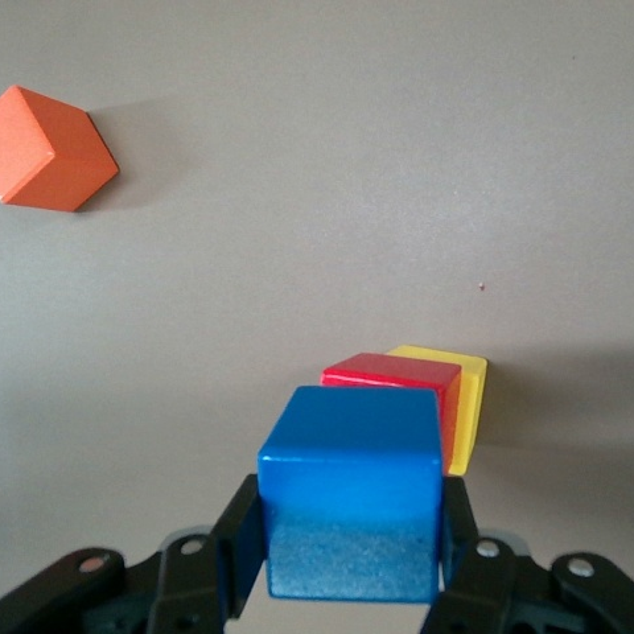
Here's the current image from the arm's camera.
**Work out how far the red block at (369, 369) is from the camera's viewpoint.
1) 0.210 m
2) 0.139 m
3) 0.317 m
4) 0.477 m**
1

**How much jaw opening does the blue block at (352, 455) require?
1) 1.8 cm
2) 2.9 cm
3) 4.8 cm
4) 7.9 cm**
3

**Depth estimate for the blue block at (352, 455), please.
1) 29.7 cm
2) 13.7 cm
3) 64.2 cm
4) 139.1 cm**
2

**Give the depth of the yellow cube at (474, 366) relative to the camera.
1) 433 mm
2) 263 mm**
2

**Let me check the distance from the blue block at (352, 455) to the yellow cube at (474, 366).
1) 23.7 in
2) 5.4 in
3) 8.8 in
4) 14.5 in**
2

